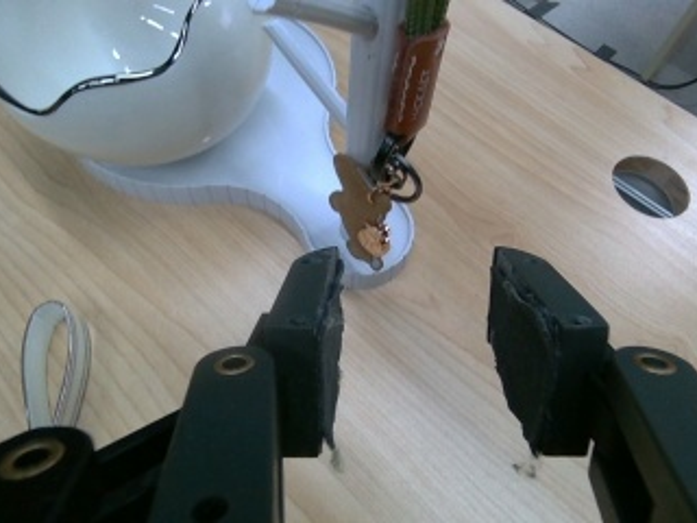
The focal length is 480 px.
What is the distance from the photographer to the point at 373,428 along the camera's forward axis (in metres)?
0.214

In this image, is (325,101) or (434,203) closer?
(325,101)

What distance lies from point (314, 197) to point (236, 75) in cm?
7.2

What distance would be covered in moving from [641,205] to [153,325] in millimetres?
288

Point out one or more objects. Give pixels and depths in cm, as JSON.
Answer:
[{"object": "bear charm", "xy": [356, 203], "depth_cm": 20.2}]

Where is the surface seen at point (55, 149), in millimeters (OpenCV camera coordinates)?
(-169, -65, 284)

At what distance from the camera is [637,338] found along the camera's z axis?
23.8cm

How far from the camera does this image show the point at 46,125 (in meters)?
0.206

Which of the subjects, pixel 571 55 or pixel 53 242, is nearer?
pixel 53 242

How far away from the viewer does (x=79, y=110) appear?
19.5 centimetres

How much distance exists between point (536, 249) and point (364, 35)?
0.170m

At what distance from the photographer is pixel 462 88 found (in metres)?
0.323

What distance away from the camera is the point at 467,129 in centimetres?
30.4

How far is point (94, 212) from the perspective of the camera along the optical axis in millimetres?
264

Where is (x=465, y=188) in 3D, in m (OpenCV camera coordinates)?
(0.070, -0.044, 0.281)

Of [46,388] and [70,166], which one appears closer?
[46,388]

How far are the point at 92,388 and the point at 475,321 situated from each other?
184 mm

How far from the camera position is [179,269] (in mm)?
250
